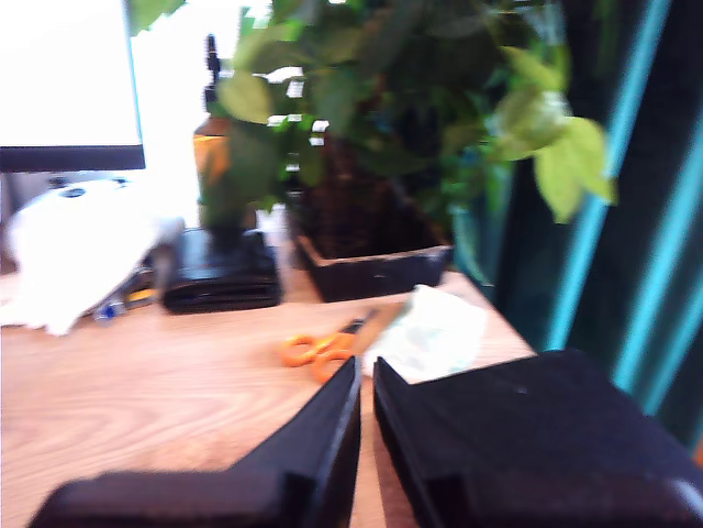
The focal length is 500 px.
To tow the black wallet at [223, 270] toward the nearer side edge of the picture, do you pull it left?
yes
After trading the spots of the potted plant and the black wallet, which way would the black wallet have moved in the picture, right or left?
right
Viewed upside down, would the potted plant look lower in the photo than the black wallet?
yes
